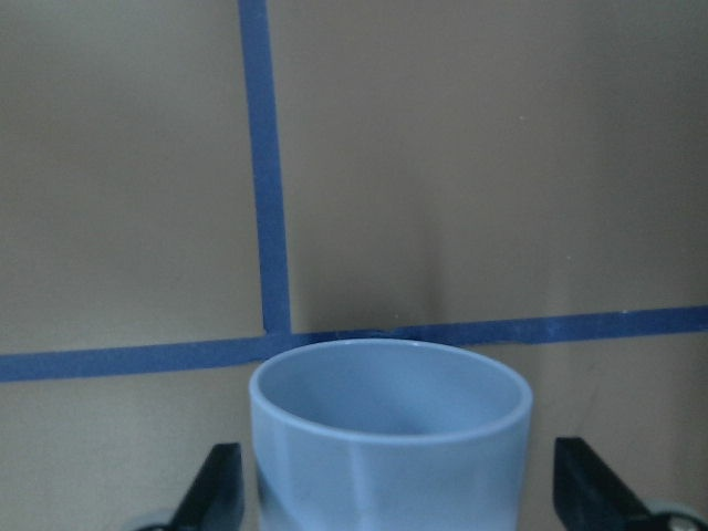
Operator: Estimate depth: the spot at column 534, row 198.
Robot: From the lens, the spot at column 534, row 198 is about 18.8 centimetres away.
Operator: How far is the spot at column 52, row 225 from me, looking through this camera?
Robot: The z-distance from the camera to the spot at column 52, row 225 is 18.2 centimetres.
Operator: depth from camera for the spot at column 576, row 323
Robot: From the viewpoint of this photo, the spot at column 576, row 323 is 19.1 centimetres away.
